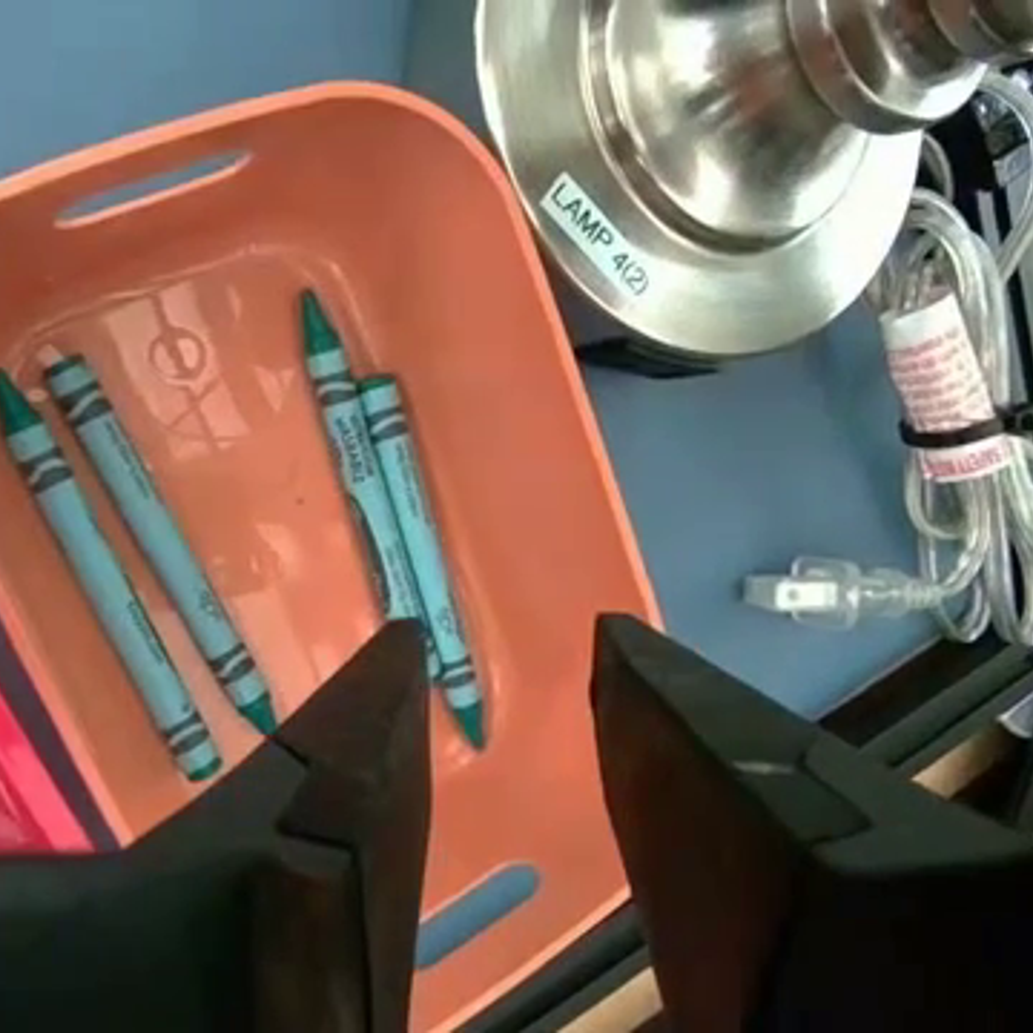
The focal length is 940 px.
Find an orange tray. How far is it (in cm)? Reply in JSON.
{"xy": [219, 460], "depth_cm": 19.8}
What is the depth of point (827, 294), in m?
0.220
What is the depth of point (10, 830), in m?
0.187
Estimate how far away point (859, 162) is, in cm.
21.3
